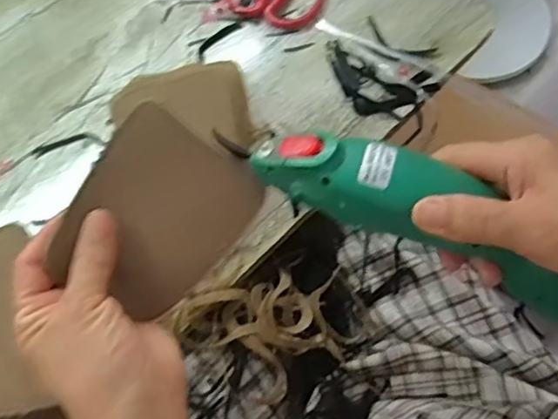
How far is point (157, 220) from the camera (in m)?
0.329
